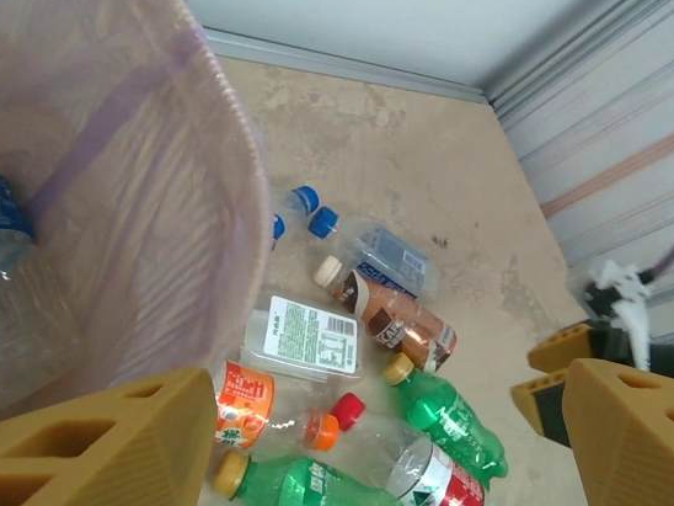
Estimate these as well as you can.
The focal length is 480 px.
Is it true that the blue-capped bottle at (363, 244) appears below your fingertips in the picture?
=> No.
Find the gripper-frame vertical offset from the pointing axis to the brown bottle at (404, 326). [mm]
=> In the end effector's frame, the vertical correction needed to align with the brown bottle at (404, 326) is 253 mm down.
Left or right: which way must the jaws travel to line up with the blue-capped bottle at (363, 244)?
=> The side of the gripper that the blue-capped bottle at (363, 244) is on is the left.
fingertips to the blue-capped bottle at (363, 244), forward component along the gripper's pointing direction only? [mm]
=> Looking down the gripper's axis, the fingertips are behind the blue-capped bottle at (363, 244) by 374 mm.
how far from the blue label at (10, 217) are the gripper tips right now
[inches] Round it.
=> The blue label at (10, 217) sits 10 in from the gripper's fingertips.
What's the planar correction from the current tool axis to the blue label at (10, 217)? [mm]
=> The in-plane displacement from the gripper axis to the blue label at (10, 217) amounts to 202 mm left and 45 mm down.
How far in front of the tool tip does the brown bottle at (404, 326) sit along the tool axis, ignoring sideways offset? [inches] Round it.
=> The forward distance from the fingertips along the gripper's pointing direction to the brown bottle at (404, 326) is 13 in.
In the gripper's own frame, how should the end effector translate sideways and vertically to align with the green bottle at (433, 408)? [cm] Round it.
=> The in-plane displacement from the gripper axis to the green bottle at (433, 408) amounts to 5 cm right and 31 cm down.
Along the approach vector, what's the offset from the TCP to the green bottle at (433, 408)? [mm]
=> Depth-wise, along the approach, the green bottle at (433, 408) lies in front of the fingers by 264 mm.
